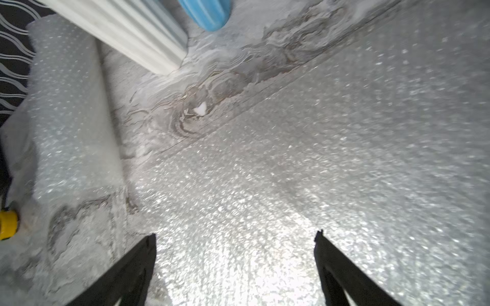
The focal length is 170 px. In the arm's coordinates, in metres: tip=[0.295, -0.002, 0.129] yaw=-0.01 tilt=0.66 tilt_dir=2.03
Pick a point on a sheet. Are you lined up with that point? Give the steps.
Sheet: pixel (318, 146)
Where the gripper would land if lowered vertically: (271, 207)
Gap right in the image: about 0.053 m
Gap up in the image: about 0.067 m
Image right, in the arm's axes = (cos(yaw), sin(yaw)) = (cos(-0.01), sin(-0.01)) = (1.000, -0.010)
Image up, in the arm's axes = (-sin(yaw), cos(yaw)) = (0.010, 1.000)
Move = gap right * image right + gap up * image up = 0.053 * (1.000, -0.010) + 0.067 * (0.010, 1.000) = (0.054, 0.066) m
New position = tip + move = (0.295, -0.002) + (0.054, 0.066) = (0.349, 0.064) m
Distance to move = sqrt(0.054^2 + 0.066^2) = 0.085 m
Lined up (within 0.02 m)? 0.085 >= 0.02, so no
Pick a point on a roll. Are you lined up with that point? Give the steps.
Roll: pixel (69, 105)
Where the gripper would land if lowered vertically: (271, 207)
Gap right in the image: about -0.291 m
Gap up in the image: about 0.130 m
Image right, in the arm's axes = (cos(yaw), sin(yaw)) = (cos(-0.01), sin(-0.01)) = (1.000, -0.010)
Image up, in the arm's axes = (-sin(yaw), cos(yaw)) = (0.010, 1.000)
Move = gap right * image right + gap up * image up = -0.291 * (1.000, -0.010) + 0.130 * (0.010, 1.000) = (-0.290, 0.133) m
New position = tip + move = (0.295, -0.002) + (-0.290, 0.133) = (0.005, 0.131) m
Distance to move = sqrt((-0.290)^2 + 0.133^2) = 0.319 m
Lined up (within 0.02 m)? 0.319 >= 0.02, so no
